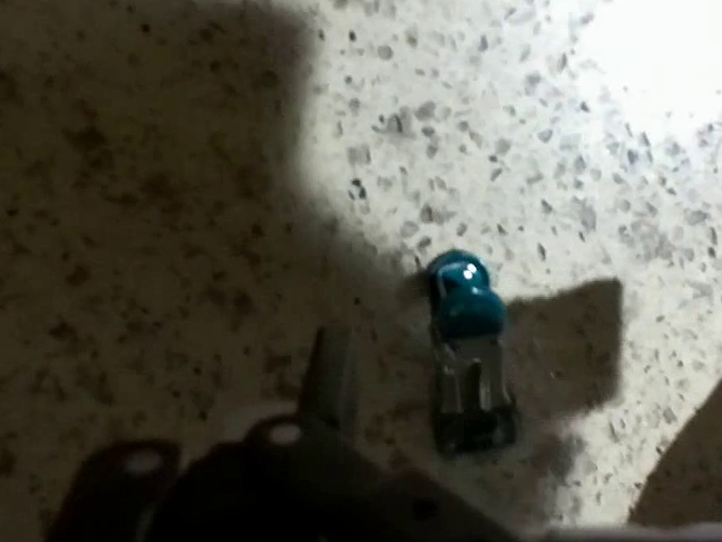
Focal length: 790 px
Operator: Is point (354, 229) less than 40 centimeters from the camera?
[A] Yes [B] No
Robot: [A] Yes
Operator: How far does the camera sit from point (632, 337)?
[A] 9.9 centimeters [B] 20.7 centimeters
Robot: [B] 20.7 centimeters
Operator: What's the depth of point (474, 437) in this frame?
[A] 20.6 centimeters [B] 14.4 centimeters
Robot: [A] 20.6 centimeters
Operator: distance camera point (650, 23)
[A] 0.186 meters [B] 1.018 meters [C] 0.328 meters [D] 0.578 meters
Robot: [A] 0.186 meters
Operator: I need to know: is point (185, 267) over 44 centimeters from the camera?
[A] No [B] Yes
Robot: [A] No
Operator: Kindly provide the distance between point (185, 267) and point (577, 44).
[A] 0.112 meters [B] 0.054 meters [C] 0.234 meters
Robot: [A] 0.112 meters
